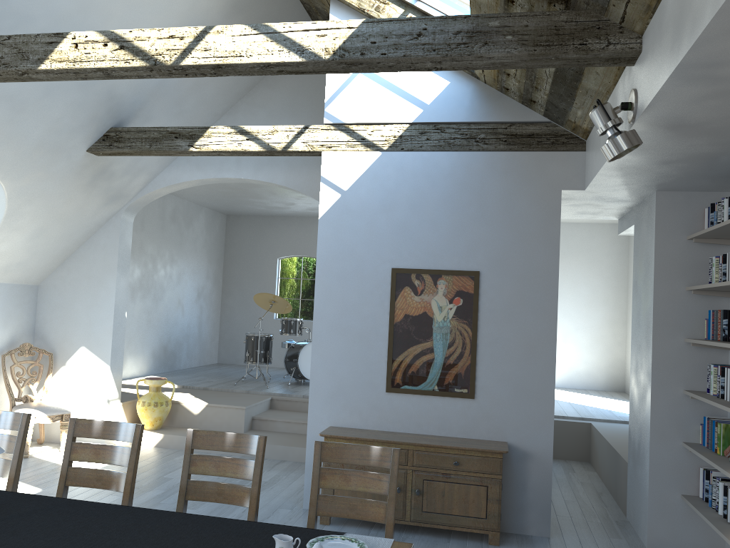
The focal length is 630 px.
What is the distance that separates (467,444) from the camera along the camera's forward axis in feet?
16.2

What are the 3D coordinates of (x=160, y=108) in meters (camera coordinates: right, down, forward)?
(-2.03, -1.64, 6.29)

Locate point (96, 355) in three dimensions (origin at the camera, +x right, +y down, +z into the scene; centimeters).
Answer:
(-309, 94, 728)

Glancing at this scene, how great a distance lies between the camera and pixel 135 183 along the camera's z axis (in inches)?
279

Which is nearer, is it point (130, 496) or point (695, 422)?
point (130, 496)

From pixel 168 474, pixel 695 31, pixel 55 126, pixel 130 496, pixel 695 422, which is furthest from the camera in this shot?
pixel 168 474

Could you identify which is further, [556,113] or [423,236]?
[423,236]

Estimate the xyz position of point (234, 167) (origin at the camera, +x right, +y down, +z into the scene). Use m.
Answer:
(-1.47, -1.20, 7.10)

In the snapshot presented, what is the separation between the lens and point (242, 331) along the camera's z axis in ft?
40.7

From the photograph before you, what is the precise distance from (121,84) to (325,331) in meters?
2.85

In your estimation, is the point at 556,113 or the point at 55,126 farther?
the point at 55,126

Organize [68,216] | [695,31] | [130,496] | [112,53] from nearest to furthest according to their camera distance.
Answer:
[695,31] → [130,496] → [112,53] → [68,216]

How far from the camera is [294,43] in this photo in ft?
11.7

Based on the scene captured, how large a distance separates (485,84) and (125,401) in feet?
18.0

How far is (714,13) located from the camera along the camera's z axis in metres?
2.12

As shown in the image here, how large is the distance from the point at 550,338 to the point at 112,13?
4.29 meters

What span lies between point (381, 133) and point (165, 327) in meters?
6.38

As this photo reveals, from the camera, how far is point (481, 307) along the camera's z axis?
17.1 ft

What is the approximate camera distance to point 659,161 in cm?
408

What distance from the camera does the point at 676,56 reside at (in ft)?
8.44

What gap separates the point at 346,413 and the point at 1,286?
14.0ft

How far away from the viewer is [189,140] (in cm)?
584

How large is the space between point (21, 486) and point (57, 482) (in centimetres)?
29
